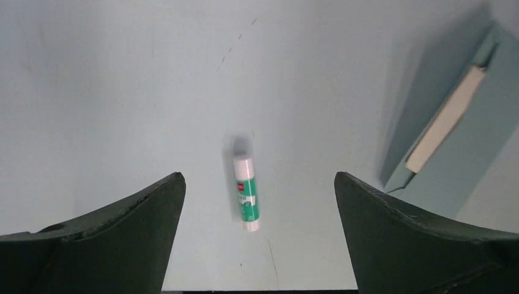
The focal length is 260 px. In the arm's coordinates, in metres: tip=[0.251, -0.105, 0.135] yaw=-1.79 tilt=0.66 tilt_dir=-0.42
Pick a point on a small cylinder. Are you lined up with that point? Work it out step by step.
Small cylinder: pixel (243, 166)
Where the gripper would land if lowered vertically: (240, 136)
Gap right in the image ≈ 0.002 m
Gap up in the image ≈ -0.028 m
Image right, in the arm's axes = (cos(yaw), sin(yaw)) = (cos(-1.79), sin(-1.79)) = (-0.217, -0.976)
Image up, in the arm's axes = (-sin(yaw), cos(yaw)) = (0.976, -0.217)
Move = gap right × image right + gap up × image up = 0.002 × (-0.217, -0.976) + (-0.028) × (0.976, -0.217) = (-0.028, 0.004) m
New position = tip + move = (0.251, -0.105) + (-0.028, 0.004) = (0.223, -0.101) m
Length of the move = √((-0.028)² + 0.004²) = 0.028 m
Lined up (within 0.02 m)? 0.028 ≥ 0.02, so no
